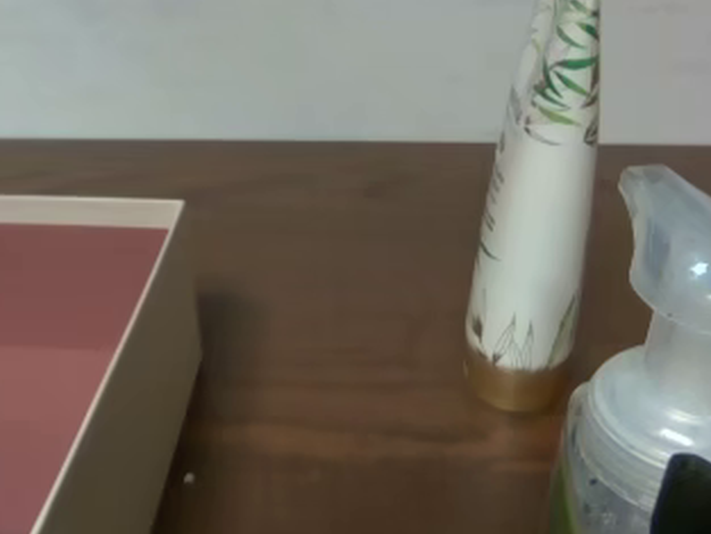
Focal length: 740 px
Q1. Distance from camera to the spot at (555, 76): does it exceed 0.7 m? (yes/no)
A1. No

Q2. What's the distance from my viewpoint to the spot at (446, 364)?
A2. 0.379 m

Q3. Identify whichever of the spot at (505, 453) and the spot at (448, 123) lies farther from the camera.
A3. The spot at (448, 123)

